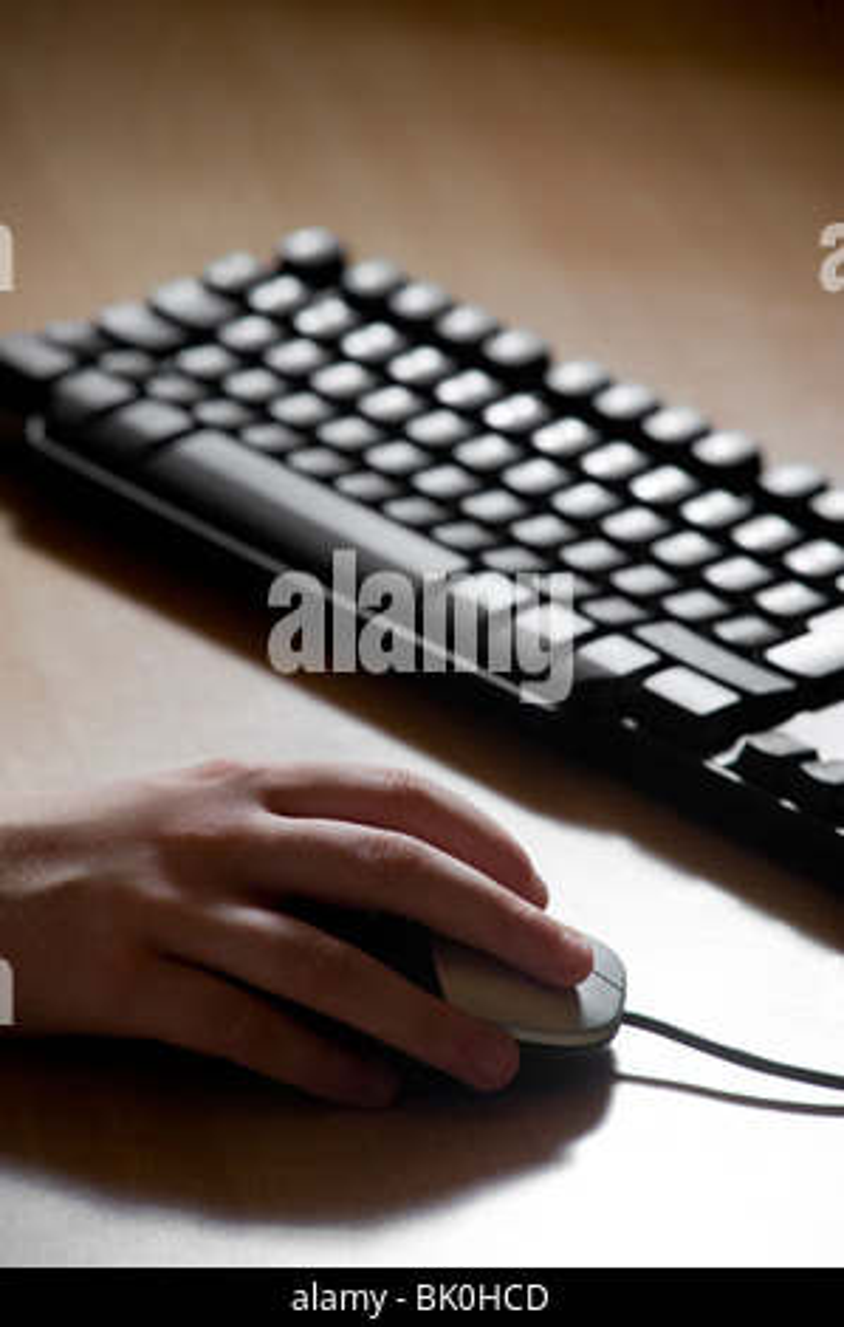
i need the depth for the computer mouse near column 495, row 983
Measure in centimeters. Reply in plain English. The distance between the lens and the computer mouse near column 495, row 983 is 87.0 cm.
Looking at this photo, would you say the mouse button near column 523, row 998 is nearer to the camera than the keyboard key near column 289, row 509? Yes.
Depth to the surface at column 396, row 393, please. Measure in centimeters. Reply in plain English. The surface at column 396, row 393 appears at a camera distance of 115.1 cm.
